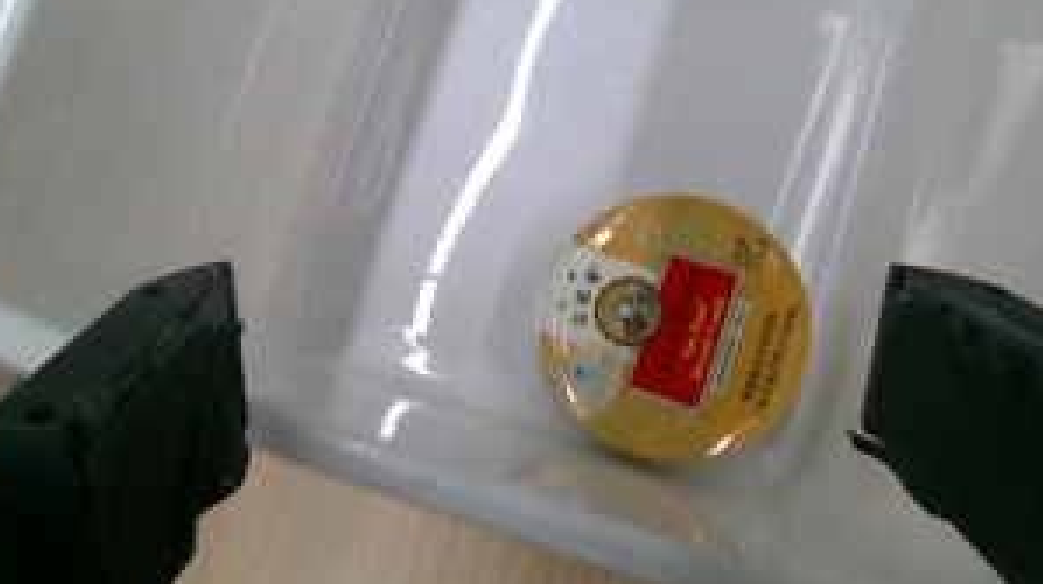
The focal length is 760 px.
the round gold-and-red disc at <673, 330> - width ... 7.4cm
the round gold-and-red disc at <673, 330> distance to camera ... 20.8cm
